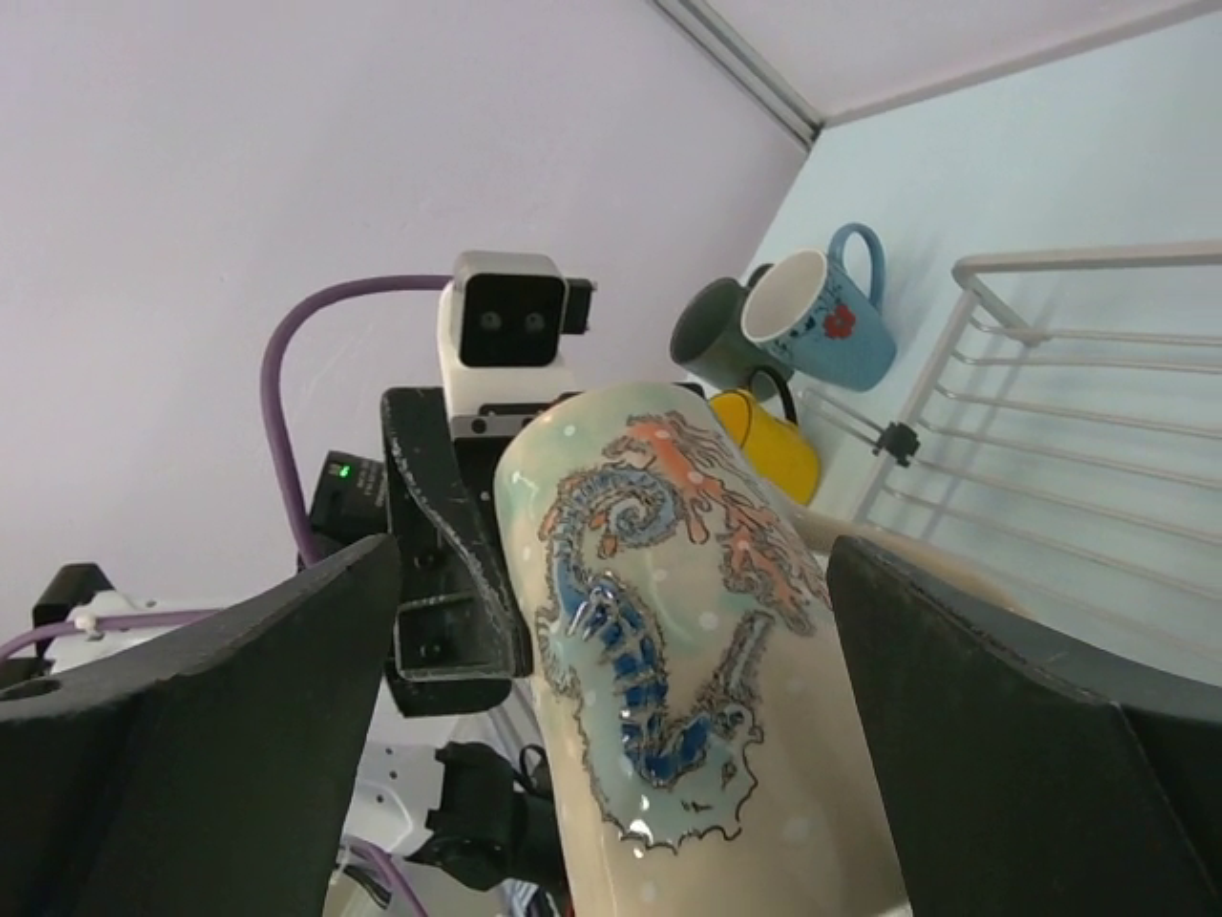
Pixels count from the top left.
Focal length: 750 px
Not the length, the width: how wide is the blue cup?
approximately 0.105 metres

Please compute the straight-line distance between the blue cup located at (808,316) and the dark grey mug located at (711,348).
approximately 0.130 metres

